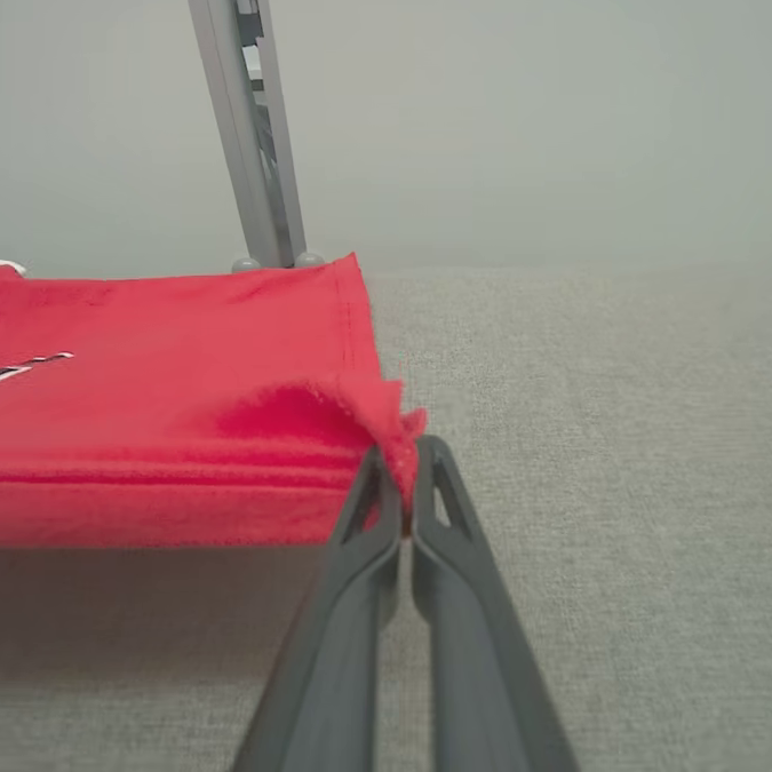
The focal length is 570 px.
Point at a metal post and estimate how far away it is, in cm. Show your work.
Position in the image: (245, 121)
Endpoints: (214, 111), (282, 98)
Apparent span = sqrt((282 - 214)**2 + (111 - 98)**2) = 69 px
True span ~ 7.3 cm
Depth = focal length * true span / apparent span = 570 * 7.3 / 69 = 60.3 cm
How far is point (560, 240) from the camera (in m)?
0.65
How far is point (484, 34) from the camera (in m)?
0.53
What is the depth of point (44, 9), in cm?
53.2
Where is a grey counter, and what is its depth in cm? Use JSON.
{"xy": [697, 463], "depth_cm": 21.9}
